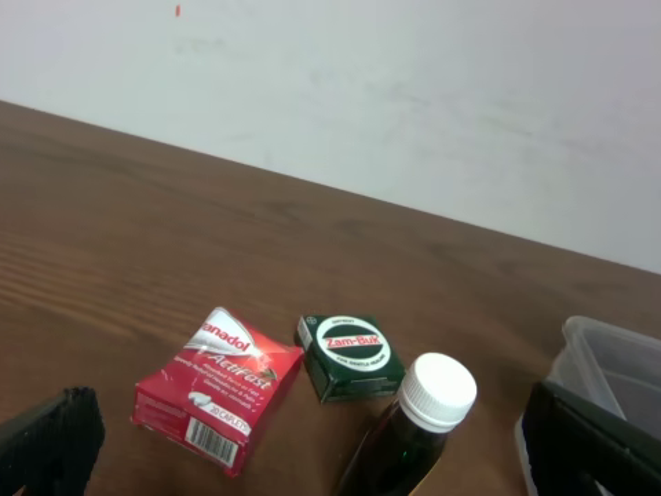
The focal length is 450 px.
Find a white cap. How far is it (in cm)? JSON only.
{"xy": [438, 387], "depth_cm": 19.2}
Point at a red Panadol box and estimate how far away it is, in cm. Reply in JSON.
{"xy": [205, 401], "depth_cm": 25.2}
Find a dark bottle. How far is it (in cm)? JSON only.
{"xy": [398, 453], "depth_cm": 20.6}
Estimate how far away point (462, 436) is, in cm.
32.2
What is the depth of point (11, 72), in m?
0.601
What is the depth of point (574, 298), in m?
0.539
